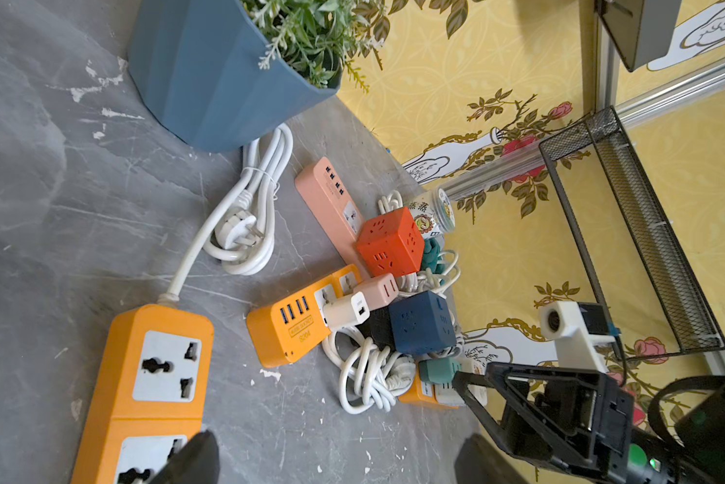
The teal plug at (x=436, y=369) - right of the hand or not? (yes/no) yes
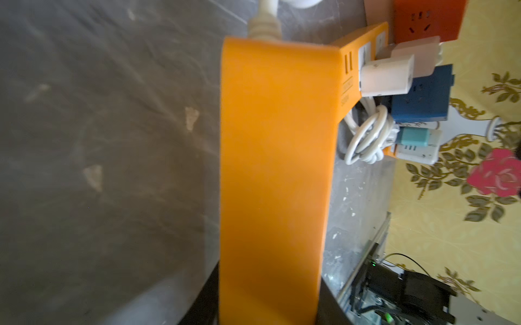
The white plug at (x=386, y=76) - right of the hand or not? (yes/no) yes
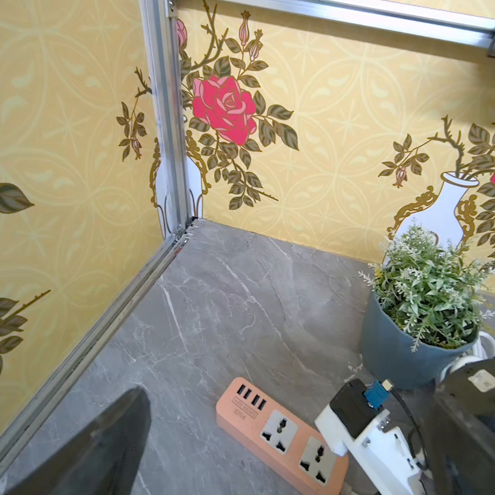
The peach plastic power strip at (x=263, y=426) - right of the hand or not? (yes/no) no
